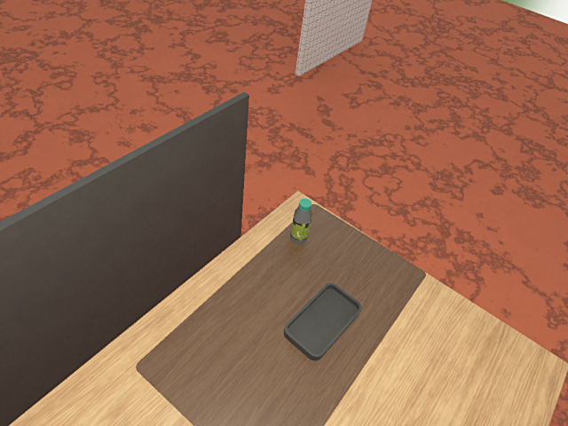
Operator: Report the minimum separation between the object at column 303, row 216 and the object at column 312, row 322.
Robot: ~14.2 cm
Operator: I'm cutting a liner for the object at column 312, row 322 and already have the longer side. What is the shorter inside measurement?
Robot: ~8.8 cm
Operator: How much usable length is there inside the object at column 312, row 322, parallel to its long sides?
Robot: ~16.4 cm
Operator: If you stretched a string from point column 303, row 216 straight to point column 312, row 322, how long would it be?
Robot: ~24.9 cm
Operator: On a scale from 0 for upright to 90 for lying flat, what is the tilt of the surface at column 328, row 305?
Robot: ~90°
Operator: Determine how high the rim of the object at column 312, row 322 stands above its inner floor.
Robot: ~1.5 cm
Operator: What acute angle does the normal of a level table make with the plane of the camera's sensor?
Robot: ~47°
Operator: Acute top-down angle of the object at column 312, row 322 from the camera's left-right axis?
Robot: ~49°
